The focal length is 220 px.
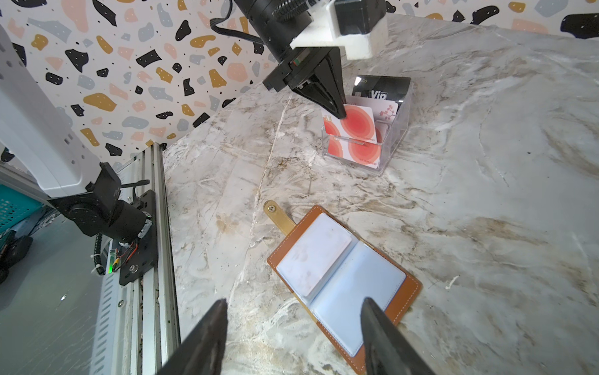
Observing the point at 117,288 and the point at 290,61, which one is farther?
the point at 117,288

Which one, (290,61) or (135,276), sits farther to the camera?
(135,276)

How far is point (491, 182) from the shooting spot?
0.880ft

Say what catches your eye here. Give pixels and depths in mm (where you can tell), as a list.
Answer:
- marble tabletop (496, 220): 246 mm
- clear plastic case (400, 138)
- red-circled card (357, 124): 309 mm

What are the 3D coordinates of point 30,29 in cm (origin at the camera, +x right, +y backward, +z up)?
(-55.2, -43.6, 30.4)

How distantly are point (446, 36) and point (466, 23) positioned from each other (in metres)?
0.046

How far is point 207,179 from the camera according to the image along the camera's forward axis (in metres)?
0.466

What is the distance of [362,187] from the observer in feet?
1.065

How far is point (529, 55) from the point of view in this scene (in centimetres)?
34.9

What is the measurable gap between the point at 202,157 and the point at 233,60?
30.2 centimetres

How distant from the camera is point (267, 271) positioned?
30.4 centimetres

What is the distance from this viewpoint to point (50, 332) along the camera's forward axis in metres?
0.381

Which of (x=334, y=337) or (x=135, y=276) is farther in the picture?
(x=135, y=276)

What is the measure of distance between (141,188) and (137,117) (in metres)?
0.206

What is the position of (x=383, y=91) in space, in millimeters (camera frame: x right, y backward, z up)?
(126, -334, 135)

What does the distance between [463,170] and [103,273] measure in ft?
2.032

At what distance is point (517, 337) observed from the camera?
0.194 meters

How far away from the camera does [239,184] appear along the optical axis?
1.385 feet
